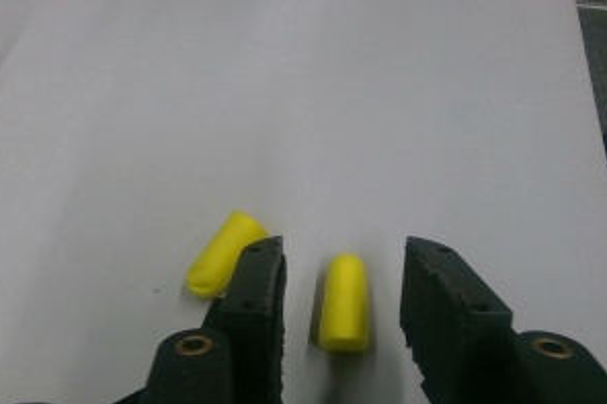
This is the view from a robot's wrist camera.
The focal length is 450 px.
A gripper closing on the yellow earplug needs an opening of about 1 cm.
